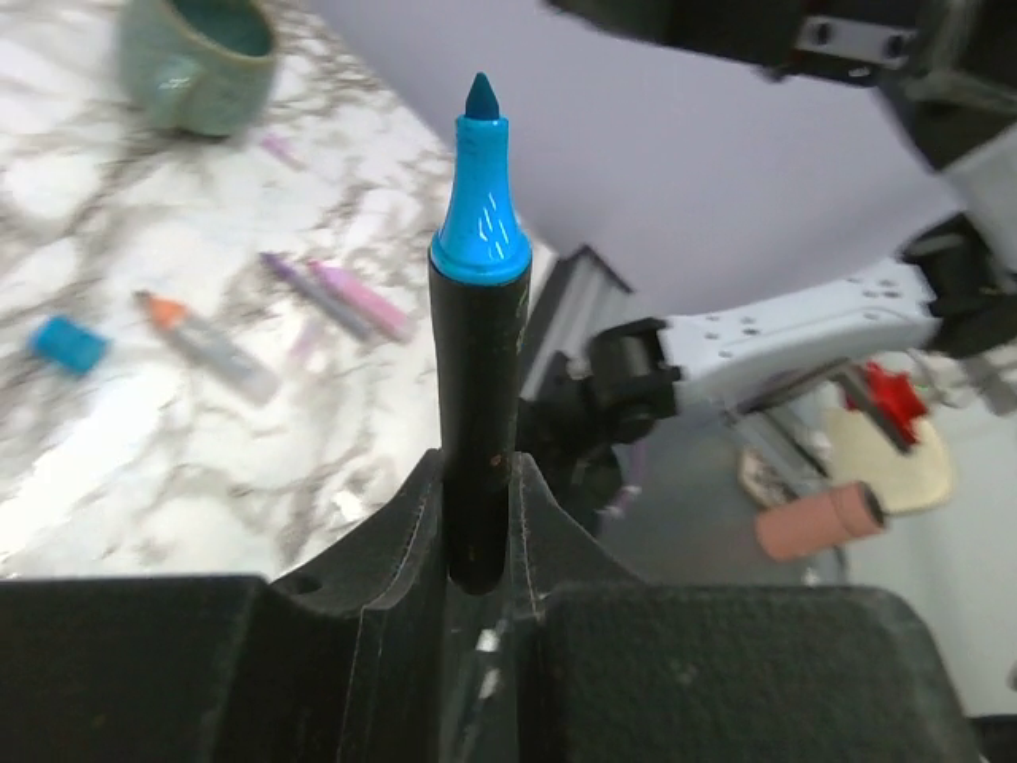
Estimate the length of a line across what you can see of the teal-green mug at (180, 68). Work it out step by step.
Physical size ≈ 10.5 cm
Opposite edges: (119, 68), (275, 68)
Size in the image = 275 - 119 = 156 px
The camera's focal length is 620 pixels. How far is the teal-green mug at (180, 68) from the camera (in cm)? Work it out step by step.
Depth = focal length * physical size / size in the image = 620 * 10.5 / 156 = 41.7 cm
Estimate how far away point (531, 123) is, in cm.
72.3
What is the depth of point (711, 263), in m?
0.776
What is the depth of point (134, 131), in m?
0.448
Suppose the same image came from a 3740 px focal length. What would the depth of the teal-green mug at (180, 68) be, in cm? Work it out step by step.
Depth = focal length * physical size / size in the image = 3740 * 10.5 / 156 = 251.7 cm
